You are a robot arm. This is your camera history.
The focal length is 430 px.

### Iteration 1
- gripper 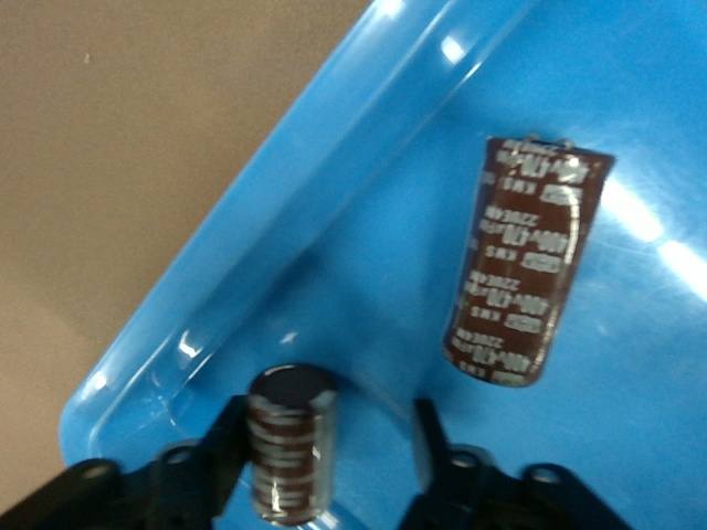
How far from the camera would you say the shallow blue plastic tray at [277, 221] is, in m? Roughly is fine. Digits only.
0.11
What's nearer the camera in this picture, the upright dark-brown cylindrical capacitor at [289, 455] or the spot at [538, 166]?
spot at [538, 166]
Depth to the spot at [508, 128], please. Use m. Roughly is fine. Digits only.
0.12

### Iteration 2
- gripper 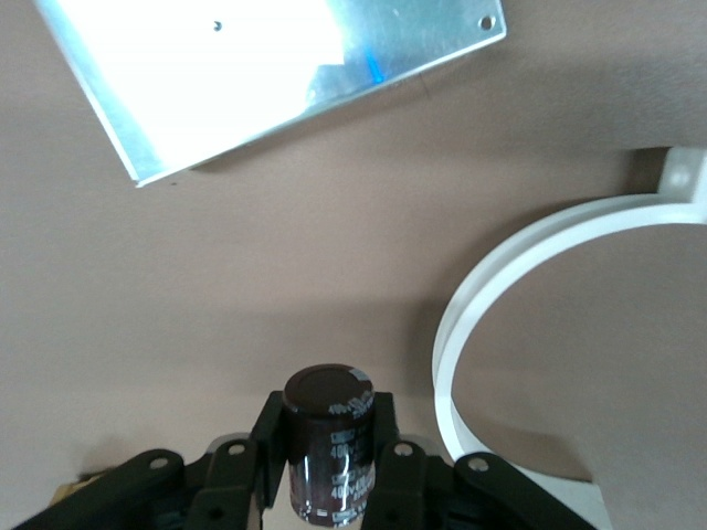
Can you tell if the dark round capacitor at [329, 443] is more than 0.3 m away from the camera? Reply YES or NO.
NO
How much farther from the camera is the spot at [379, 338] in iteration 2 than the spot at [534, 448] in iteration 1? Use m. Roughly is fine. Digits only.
0.06
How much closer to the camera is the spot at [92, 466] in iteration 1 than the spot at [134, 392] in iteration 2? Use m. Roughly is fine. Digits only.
0.13
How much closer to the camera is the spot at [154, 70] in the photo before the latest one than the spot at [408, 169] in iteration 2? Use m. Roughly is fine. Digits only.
0.05
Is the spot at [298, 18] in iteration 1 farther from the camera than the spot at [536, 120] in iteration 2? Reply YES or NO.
NO
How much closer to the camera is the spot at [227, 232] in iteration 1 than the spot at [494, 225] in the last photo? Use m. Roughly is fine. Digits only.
0.07
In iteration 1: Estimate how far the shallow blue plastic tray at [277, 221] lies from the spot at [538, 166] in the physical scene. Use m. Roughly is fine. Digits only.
0.06
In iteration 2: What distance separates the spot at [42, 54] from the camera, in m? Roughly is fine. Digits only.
0.17
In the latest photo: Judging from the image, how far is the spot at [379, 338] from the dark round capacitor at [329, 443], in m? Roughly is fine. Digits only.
0.09
